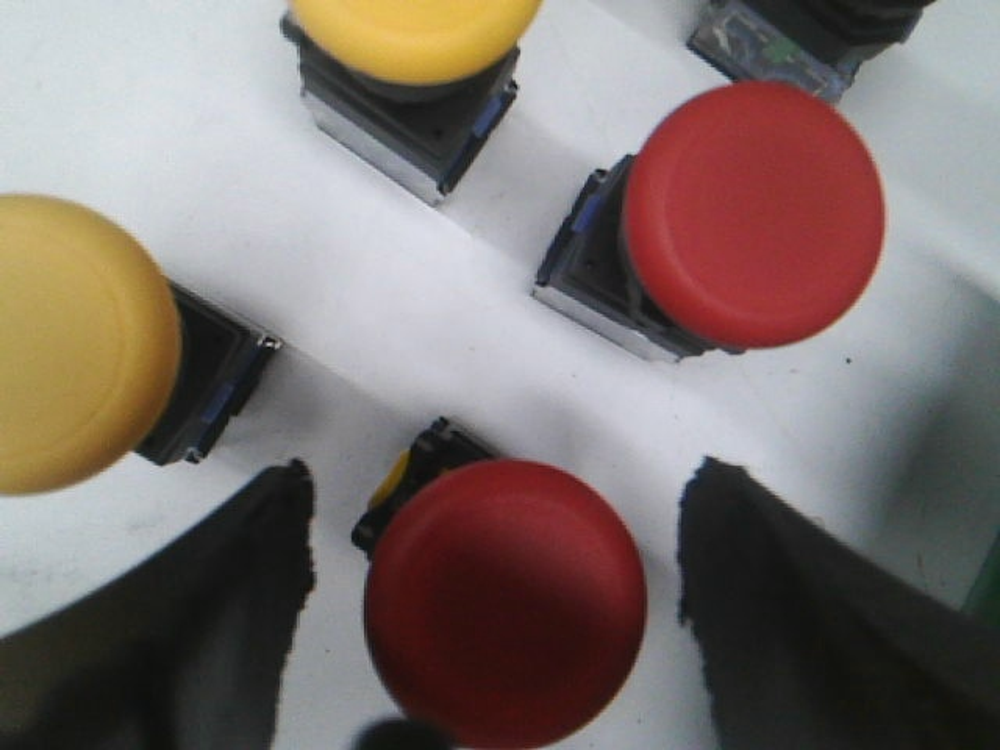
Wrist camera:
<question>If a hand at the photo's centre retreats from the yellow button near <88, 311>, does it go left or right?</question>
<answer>right</answer>
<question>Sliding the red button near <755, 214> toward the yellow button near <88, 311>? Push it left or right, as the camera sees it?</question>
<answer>left</answer>
